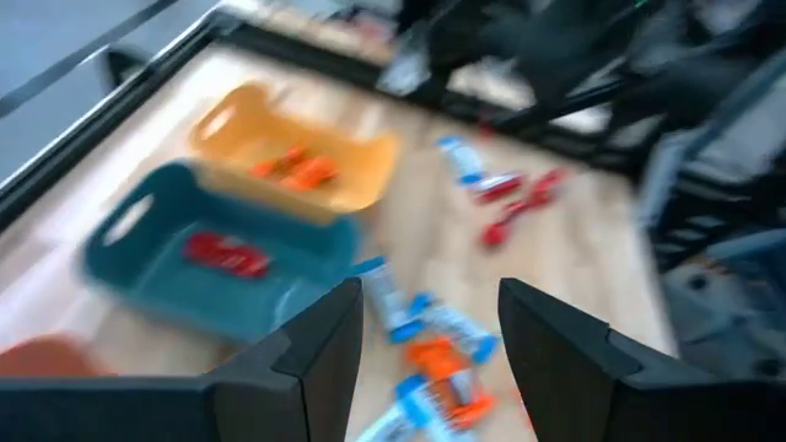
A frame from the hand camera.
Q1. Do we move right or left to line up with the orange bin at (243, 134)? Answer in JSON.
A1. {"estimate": "left"}

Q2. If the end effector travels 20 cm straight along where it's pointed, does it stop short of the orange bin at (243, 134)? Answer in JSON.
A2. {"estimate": true}

